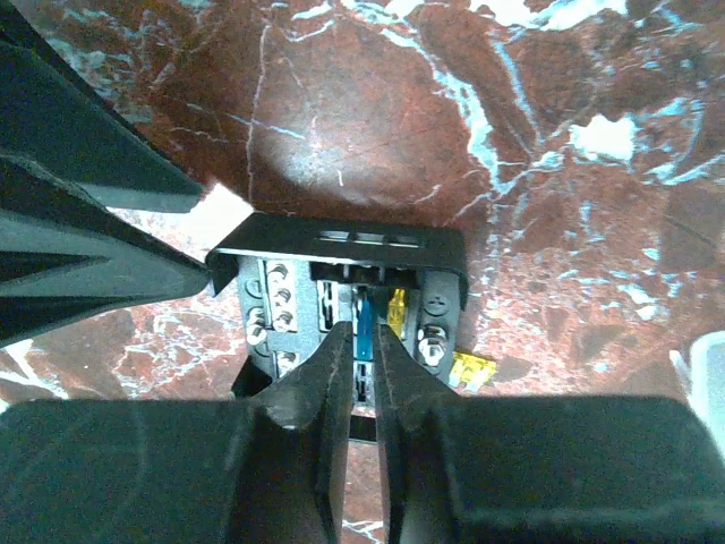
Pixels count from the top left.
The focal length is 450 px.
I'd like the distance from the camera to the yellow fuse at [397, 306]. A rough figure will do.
15cm

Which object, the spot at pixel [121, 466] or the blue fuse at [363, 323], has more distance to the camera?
the blue fuse at [363, 323]

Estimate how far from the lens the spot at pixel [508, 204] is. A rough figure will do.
16cm

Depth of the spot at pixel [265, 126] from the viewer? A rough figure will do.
16cm

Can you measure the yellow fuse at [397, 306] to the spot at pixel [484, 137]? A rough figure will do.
6cm

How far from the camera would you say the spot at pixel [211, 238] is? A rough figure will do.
18cm

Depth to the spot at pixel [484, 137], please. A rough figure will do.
15cm

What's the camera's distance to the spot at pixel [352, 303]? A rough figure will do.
16cm

